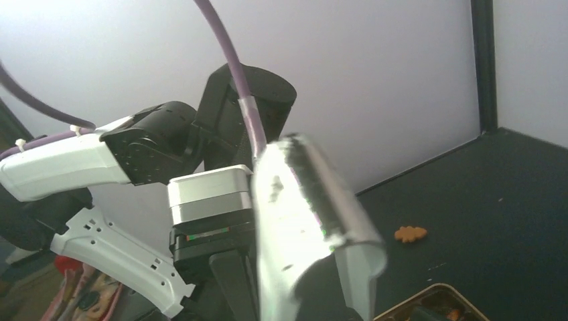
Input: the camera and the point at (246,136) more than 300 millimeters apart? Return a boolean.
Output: False
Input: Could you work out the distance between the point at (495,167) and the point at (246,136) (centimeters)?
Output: They're about 62.2 centimeters apart.
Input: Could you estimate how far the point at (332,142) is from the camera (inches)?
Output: About 28.7 inches.
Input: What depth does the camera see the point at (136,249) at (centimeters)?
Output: Maybe 40.6 centimeters.
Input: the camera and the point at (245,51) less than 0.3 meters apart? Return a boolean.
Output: False
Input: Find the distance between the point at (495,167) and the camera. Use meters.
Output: Maybe 0.614 meters.
